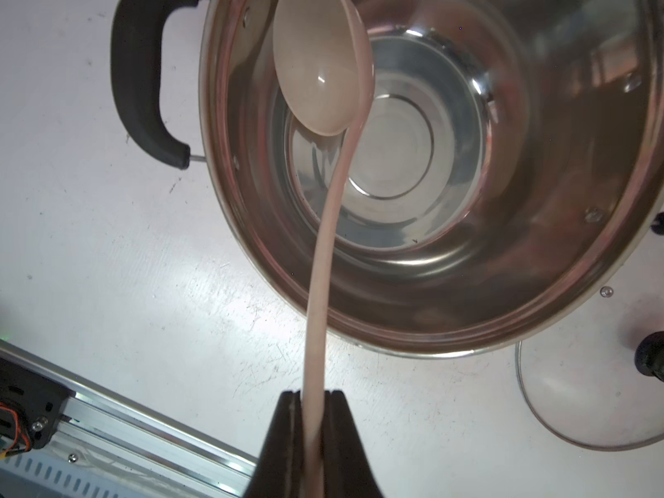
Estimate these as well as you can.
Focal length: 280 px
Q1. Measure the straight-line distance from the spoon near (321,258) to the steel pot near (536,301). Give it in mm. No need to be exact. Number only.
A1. 148

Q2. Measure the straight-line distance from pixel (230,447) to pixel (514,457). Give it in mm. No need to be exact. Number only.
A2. 328

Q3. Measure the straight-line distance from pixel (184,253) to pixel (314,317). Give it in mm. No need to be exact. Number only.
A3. 218

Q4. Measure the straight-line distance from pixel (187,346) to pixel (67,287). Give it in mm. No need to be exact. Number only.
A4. 127

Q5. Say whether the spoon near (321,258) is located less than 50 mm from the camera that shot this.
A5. No.

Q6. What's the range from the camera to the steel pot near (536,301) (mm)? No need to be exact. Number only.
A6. 179

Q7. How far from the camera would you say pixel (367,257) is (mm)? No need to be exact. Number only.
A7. 268

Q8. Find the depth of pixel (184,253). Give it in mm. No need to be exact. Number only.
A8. 267

